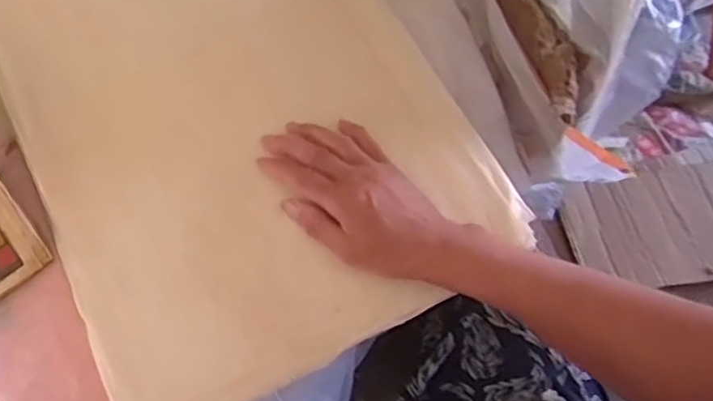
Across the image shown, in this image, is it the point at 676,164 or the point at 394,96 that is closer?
the point at 394,96

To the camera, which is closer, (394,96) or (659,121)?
(394,96)

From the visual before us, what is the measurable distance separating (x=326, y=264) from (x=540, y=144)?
0.934ft

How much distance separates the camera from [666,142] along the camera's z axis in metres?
1.200

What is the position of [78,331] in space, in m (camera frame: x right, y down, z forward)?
(-0.216, 0.104, 0.470)

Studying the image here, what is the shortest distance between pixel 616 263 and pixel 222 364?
77.9 centimetres

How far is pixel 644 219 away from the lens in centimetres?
109.4

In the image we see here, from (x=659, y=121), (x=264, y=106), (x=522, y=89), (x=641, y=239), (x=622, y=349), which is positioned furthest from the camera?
(x=659, y=121)

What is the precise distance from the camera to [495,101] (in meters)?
0.640

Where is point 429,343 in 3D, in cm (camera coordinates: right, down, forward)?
(6.5, 13.7, 65.8)

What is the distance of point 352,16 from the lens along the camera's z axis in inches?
22.51

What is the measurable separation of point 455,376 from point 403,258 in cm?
20.8

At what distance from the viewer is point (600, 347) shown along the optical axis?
430 millimetres

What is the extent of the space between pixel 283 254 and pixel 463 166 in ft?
0.542

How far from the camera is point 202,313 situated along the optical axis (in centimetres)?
45.9

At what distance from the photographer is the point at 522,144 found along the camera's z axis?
2.305ft

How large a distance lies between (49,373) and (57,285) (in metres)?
0.068

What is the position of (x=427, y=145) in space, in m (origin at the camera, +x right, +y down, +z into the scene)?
(0.054, -0.046, 0.548)

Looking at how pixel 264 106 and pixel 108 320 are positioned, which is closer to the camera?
pixel 108 320

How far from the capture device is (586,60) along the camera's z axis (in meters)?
0.578

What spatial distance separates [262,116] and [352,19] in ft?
0.408

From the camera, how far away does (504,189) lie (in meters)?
0.542

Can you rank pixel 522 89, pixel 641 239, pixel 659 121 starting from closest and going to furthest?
pixel 522 89
pixel 641 239
pixel 659 121
